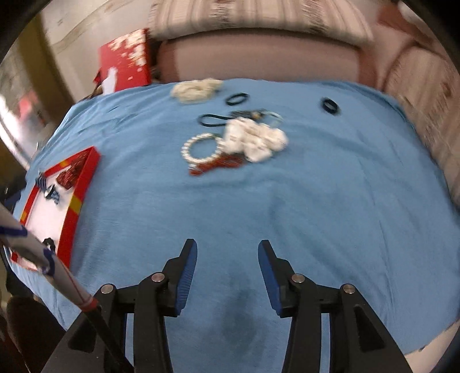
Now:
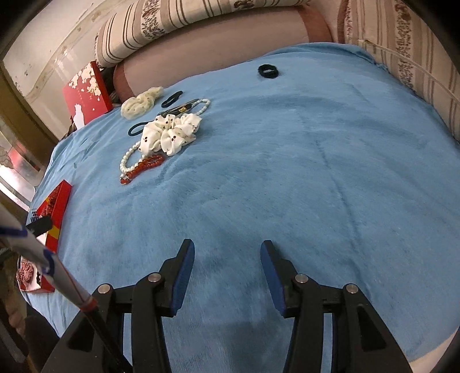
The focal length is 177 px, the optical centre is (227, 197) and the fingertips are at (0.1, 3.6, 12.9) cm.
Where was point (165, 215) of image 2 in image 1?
[261, 222]
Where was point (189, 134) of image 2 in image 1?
[277, 148]
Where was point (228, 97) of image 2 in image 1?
[297, 120]
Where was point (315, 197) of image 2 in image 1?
[370, 235]
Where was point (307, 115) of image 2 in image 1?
[363, 164]
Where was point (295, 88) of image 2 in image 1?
[354, 133]
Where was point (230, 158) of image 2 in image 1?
[311, 183]
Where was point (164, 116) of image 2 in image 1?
[245, 119]
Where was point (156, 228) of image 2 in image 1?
[249, 233]
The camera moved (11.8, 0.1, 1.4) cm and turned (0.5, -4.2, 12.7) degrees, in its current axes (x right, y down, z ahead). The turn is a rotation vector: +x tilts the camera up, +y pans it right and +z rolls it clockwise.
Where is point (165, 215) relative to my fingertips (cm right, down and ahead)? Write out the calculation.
Same point in image 1: (261, 222)
Lens distortion: small
Corrected for the turn = (261, 222) rotated by (-0.5, 4.2, -12.7) degrees = (280, 214)
Disparity in x = 280 - 165 = 115 px
Pixels from centre = 280 - 227 = 53 px
Depth = (focal length * move right - pixels from centre * move ahead) / disparity = (177 * 11.8 - 53 * 1.4) / 115 = (2088.6 - 74.2) / 115 = 2014.4 / 115 = 17.5 cm
Right of the camera ~ -6.5 cm
Down from the camera ~ 1.9 cm
From the fingertips = (right, down, depth) - fingertips = (-6.5, 1.9, 17.5) - (0.1, 3.6, 12.9) = (-6.6, -1.7, 4.6) cm
Between the fingers? no
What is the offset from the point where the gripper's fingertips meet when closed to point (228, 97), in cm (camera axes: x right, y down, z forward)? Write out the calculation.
Same point in image 1: (297, 120)
Lens distortion: too large to triangulate
Estimated depth ~ 27.2 cm
Right of the camera ~ 0.3 cm
Down from the camera ~ -17.5 cm
From the fingertips = (right, down, depth) - fingertips = (0.3, -17.5, 27.2) - (0.1, 3.6, 12.9) = (0.2, -21.1, 14.3) cm
Between the fingers? no
